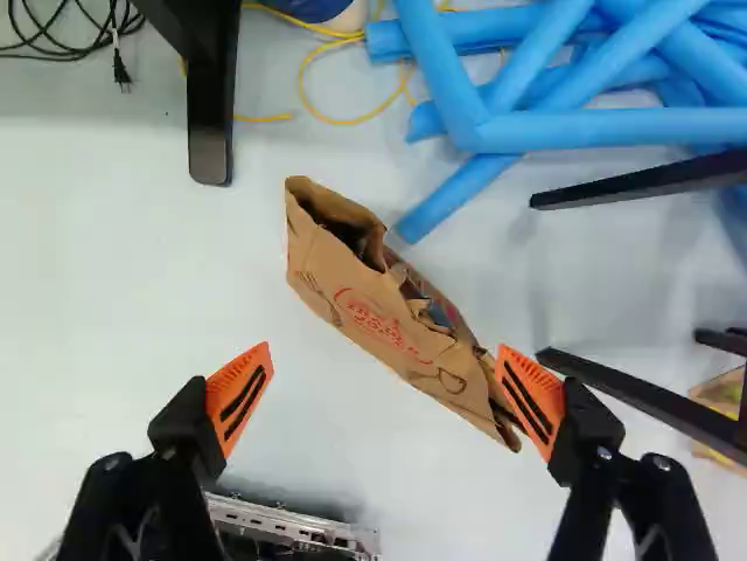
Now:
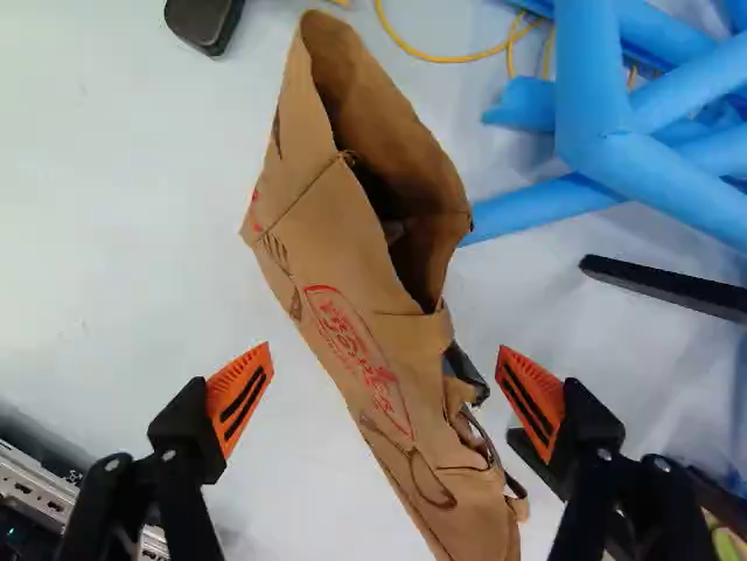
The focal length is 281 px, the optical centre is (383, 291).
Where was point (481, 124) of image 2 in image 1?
[408, 144]
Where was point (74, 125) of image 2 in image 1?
[161, 262]
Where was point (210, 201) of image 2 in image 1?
[257, 273]
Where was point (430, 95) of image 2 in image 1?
[365, 143]
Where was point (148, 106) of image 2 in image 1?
[201, 232]
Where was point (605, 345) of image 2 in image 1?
[586, 256]
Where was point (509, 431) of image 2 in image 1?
[537, 355]
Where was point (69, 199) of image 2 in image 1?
[174, 307]
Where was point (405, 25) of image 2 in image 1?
[331, 109]
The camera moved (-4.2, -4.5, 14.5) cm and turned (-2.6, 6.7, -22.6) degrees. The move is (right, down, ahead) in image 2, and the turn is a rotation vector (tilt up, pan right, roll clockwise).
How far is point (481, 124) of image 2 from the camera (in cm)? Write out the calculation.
In image 1: (408, 144)
Lens distortion: small
With the camera's turn undone = (408, 144) rotated by (2.6, -6.7, 22.6) degrees = (434, 145)
Shift in x = 434 − 481 = -47 px
Pixels from centre = 434 − 383 = 51 px
Depth = (focal length × move right − pixels from centre × move ahead) ÷ shift = (281 × (-4.2) − 51 × 14.5) ÷ (-47) = (-1180.2 − 739.5) ÷ (-47) = -1919.7 ÷ (-47) = 40.8 cm
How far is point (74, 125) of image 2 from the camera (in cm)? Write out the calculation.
In image 1: (161, 262)
Lens distortion: too large to triangulate
Estimated depth ≈ 32.9 cm
